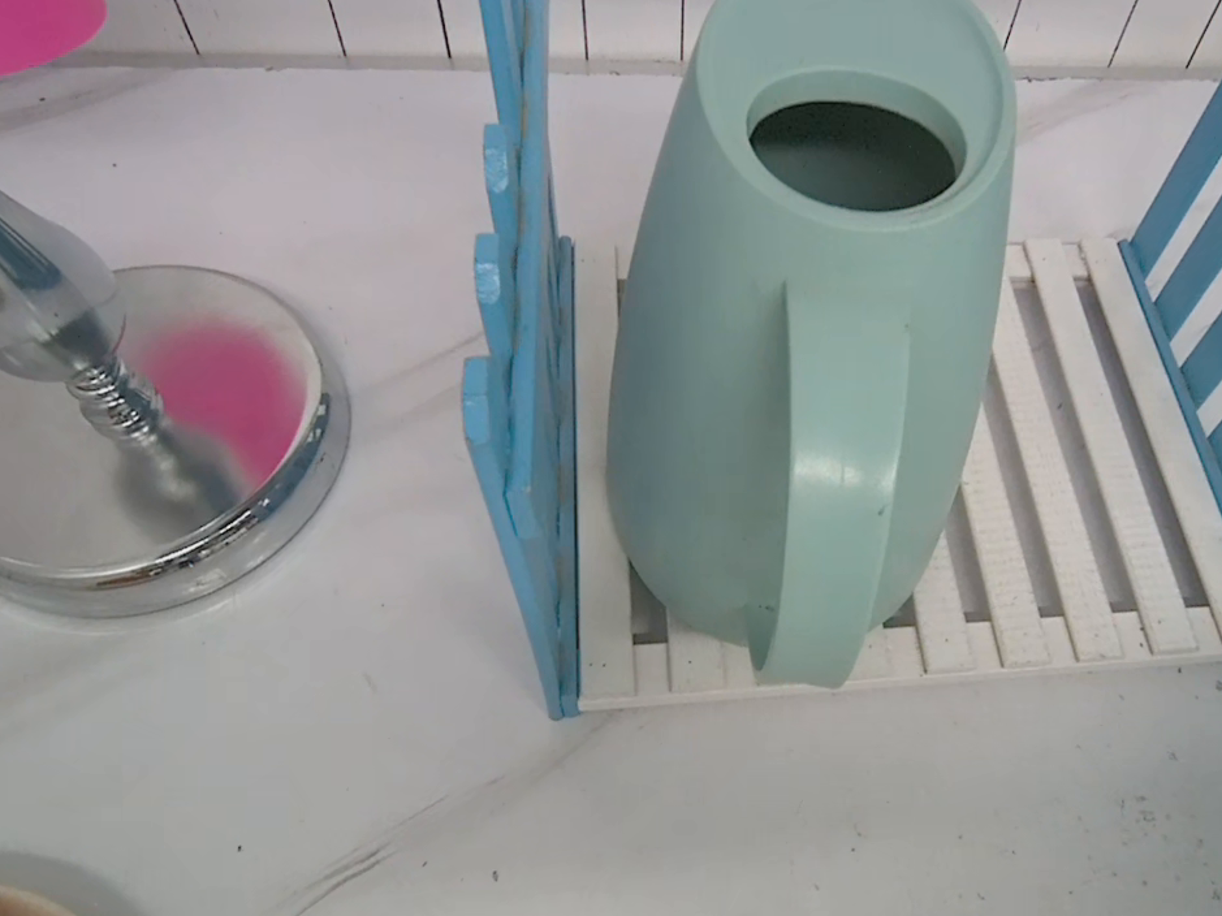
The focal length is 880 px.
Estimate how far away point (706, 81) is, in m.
0.201
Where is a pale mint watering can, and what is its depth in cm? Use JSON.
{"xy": [823, 234], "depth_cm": 19.5}
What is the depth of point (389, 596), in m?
0.333
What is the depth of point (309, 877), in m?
0.286
